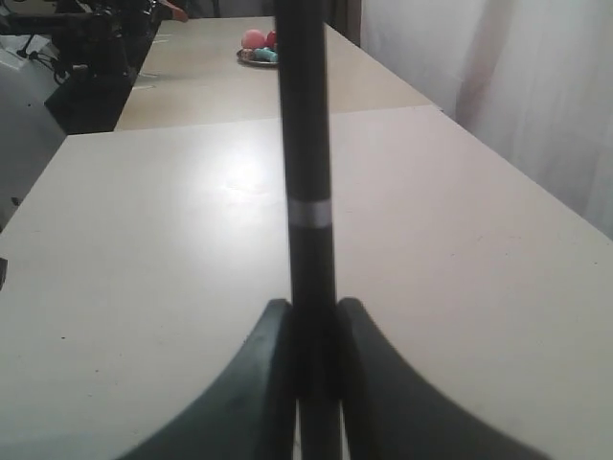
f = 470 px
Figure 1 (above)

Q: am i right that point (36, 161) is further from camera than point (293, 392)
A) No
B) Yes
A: B
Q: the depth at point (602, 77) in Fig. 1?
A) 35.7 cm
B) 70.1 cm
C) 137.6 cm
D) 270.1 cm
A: B
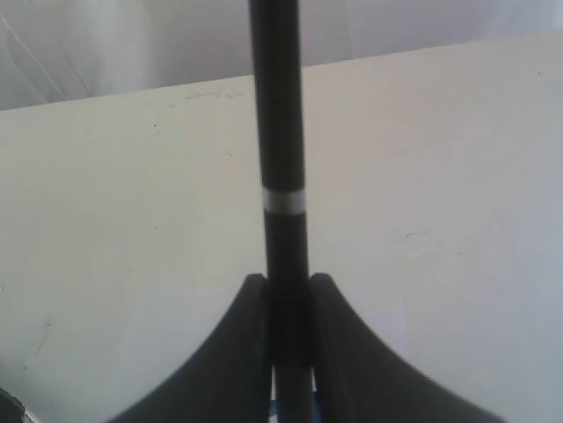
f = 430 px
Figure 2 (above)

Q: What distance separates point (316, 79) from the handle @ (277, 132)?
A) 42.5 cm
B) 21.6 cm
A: A
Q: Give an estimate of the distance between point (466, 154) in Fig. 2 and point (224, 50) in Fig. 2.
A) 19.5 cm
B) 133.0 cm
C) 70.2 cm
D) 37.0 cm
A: D
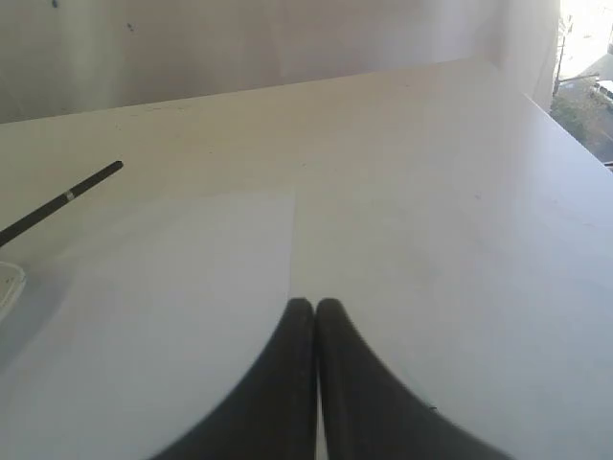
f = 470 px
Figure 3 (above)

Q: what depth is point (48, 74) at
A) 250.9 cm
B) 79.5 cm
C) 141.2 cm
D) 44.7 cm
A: B
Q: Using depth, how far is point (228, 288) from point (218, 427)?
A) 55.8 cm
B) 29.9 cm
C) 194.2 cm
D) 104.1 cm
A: B
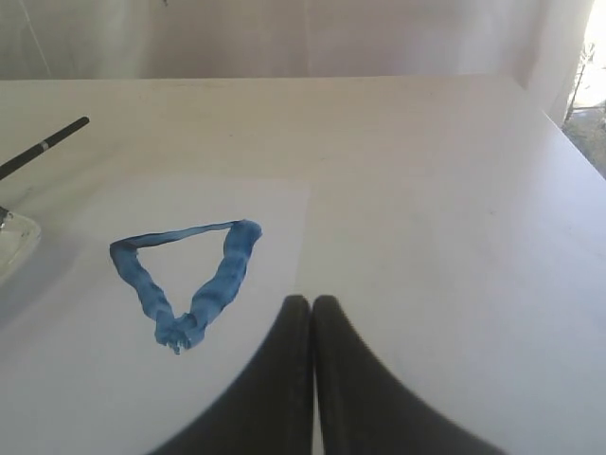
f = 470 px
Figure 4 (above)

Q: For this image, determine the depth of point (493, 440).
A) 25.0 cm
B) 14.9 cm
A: A
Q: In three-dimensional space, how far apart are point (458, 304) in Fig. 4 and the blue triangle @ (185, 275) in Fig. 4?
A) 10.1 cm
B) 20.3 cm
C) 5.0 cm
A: B
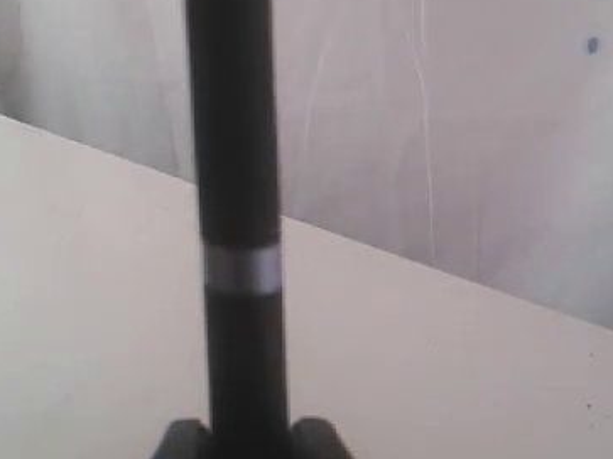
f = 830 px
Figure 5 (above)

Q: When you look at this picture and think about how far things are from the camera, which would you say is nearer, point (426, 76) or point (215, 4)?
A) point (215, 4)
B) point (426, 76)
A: A
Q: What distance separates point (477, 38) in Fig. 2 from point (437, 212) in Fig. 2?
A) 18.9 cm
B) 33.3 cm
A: B
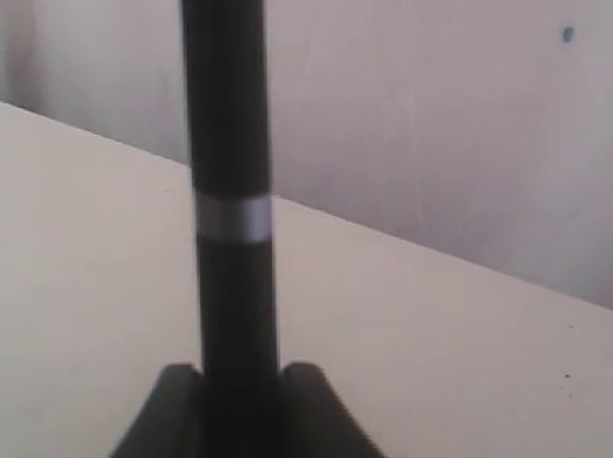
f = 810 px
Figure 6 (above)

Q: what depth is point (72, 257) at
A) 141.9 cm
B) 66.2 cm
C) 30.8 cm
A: B
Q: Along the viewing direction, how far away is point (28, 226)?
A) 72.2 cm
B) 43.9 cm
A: A
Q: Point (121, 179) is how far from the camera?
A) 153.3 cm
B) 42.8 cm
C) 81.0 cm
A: C
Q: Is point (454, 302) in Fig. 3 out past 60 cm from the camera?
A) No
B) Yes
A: A
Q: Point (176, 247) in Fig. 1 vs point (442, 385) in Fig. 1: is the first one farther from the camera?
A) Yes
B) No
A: A
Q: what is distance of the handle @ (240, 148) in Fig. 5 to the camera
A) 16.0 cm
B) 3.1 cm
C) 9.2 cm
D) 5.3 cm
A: C
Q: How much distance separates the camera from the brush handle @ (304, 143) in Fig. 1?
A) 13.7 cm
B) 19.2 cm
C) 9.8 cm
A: C
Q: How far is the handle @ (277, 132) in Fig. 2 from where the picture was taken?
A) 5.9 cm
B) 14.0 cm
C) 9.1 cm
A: C
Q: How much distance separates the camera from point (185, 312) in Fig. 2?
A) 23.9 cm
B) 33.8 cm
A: B
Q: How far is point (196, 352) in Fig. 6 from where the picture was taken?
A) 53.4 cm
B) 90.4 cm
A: A
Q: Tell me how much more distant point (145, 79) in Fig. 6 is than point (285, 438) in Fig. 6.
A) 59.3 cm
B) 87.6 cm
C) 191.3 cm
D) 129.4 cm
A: B
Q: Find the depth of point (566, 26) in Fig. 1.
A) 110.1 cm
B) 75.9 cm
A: B
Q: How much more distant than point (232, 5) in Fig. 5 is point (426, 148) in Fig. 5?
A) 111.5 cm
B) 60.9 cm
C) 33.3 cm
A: B
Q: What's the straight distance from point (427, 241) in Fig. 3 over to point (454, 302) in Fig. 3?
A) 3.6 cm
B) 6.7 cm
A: B
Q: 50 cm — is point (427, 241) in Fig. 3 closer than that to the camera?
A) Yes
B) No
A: A
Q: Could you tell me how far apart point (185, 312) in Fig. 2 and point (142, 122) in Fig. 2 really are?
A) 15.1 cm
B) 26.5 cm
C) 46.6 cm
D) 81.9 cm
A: B
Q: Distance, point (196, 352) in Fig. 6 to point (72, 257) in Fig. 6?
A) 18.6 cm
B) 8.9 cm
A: A
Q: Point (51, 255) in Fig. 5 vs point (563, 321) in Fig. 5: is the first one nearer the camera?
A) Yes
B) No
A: B
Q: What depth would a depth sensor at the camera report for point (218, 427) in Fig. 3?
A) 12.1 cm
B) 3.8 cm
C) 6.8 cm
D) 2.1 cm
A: C
